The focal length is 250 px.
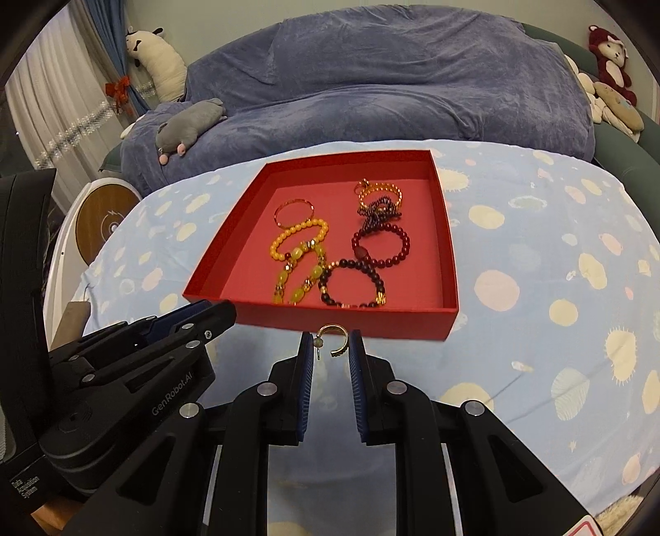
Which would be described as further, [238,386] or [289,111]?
[289,111]

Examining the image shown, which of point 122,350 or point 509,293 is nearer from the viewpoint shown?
point 122,350

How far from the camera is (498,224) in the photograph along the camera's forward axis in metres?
0.251

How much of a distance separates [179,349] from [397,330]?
0.150 m

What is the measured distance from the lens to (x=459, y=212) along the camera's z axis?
27.6 cm

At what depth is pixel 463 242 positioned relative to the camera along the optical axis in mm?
248

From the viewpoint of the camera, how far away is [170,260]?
1.139 ft

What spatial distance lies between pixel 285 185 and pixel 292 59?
3.665 feet

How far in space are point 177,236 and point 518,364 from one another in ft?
1.634

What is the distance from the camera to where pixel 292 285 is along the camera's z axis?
0.260 metres

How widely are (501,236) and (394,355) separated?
18.4 cm

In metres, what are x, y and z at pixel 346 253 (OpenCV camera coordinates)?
(0.017, -0.026, 0.272)

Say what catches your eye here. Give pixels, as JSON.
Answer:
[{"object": "matching hoop earring", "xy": [333, 339]}]

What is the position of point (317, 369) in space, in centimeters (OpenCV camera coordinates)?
(-1.1, 7.6, 20.2)

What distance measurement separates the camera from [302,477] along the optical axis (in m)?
0.146

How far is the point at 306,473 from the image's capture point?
148 mm

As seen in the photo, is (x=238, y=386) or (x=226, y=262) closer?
(x=238, y=386)

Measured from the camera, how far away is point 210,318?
13.8 cm
